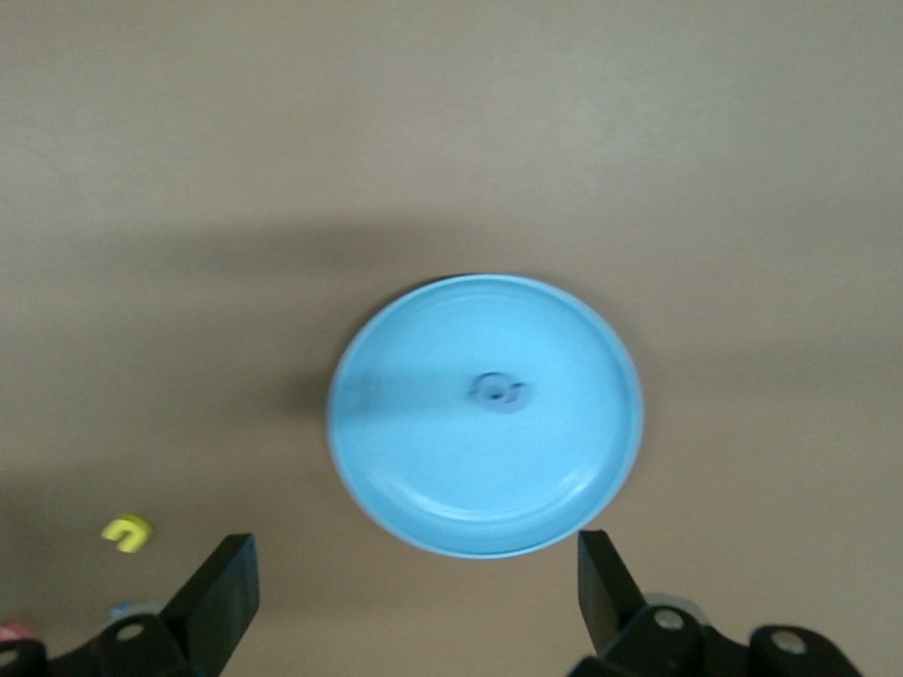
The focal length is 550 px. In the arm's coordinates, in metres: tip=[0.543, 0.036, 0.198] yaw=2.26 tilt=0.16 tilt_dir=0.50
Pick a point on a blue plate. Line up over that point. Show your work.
Blue plate: pixel (487, 398)
Where the gripper would land: (443, 350)
Offset right in the image ~ 0.029 m
Offset up in the image ~ -0.033 m
Image right, in the arm's axes = (cos(yaw), sin(yaw)) = (cos(2.26), sin(2.26)) = (-0.636, 0.772)
Image up, in the arm's axes = (-sin(yaw), cos(yaw)) = (-0.772, -0.636)
Move = offset right * image right + offset up * image up = 0.029 * (-0.636, 0.772) + (-0.033) * (-0.772, -0.636) = (0.007, 0.043) m
New position = tip + move = (0.543, 0.036) + (0.007, 0.043) = (0.550, 0.079) m
Length of the move = sqrt(0.007**2 + 0.043**2) = 0.044 m
Lined up before the move (within 0.02 m)? 0.044 >= 0.02, so no
